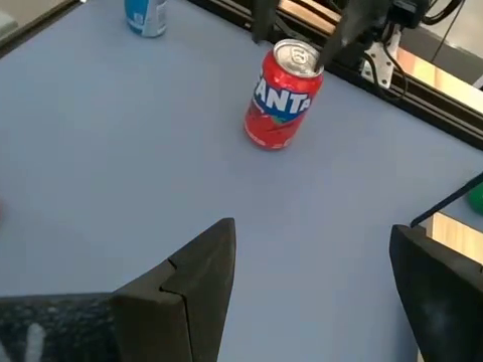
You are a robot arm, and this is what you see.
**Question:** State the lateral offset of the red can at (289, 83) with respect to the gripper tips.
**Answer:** 0.011 m to the left.

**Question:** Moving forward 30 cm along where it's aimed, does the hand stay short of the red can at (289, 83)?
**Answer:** No.

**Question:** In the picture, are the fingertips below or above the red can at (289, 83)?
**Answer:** Below.

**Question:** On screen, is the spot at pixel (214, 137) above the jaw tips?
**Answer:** Yes.

